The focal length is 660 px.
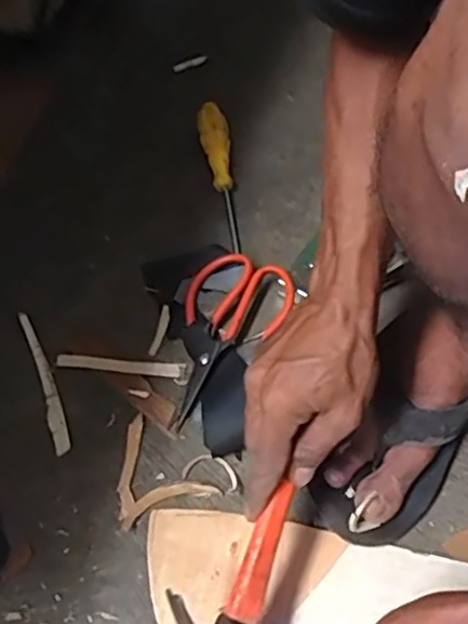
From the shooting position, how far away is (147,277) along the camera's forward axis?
63.2 cm

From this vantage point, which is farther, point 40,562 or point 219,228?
point 219,228

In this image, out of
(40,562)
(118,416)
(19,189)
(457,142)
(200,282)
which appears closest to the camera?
(457,142)

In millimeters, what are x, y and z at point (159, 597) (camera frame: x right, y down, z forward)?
(-57, 216, 494)

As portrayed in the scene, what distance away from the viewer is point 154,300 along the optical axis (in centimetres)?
62.1

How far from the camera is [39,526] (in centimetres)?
52.3

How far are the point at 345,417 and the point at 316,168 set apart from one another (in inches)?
14.30

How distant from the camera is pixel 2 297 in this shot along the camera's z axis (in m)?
0.63

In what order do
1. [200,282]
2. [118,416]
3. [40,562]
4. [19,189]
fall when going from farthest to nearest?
[19,189]
[200,282]
[118,416]
[40,562]

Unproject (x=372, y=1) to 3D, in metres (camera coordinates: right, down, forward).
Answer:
(0.070, -0.158, 0.341)

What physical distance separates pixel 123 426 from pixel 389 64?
351 mm

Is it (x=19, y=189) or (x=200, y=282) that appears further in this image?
(x=19, y=189)

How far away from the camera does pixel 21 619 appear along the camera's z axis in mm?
492

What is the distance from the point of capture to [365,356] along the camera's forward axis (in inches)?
16.86

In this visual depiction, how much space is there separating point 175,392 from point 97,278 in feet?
0.48

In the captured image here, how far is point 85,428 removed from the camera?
563 mm

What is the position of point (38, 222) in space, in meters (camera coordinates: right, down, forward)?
(-0.207, -0.094, 0.694)

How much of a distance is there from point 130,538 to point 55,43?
0.57 metres

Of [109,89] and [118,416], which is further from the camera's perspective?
[109,89]

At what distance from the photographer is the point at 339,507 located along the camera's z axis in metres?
0.52

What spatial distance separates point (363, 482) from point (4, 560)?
0.948ft

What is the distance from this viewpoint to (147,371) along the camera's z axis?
0.59m

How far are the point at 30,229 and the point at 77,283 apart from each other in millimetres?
98
